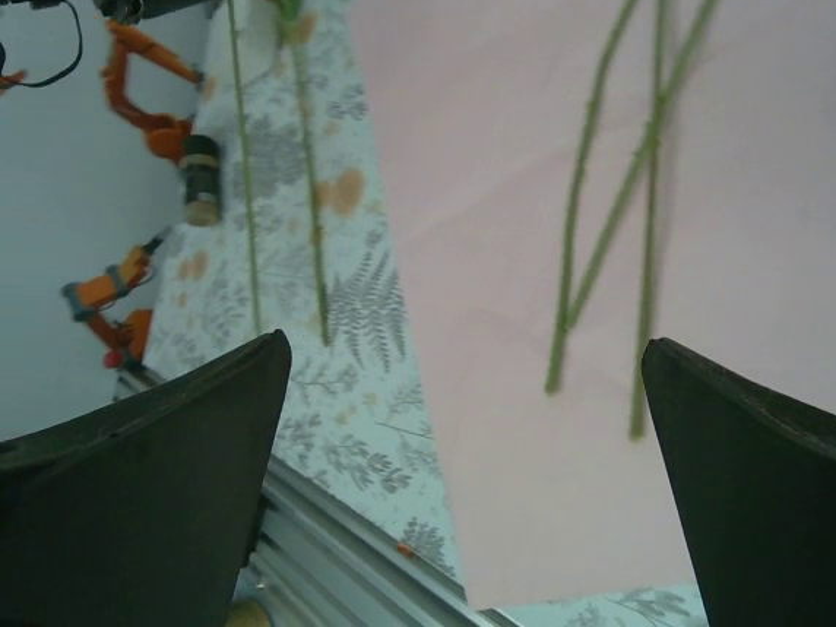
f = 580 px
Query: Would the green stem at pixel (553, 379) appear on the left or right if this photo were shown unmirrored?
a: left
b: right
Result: b
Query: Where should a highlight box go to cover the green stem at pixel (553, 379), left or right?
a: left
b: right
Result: b
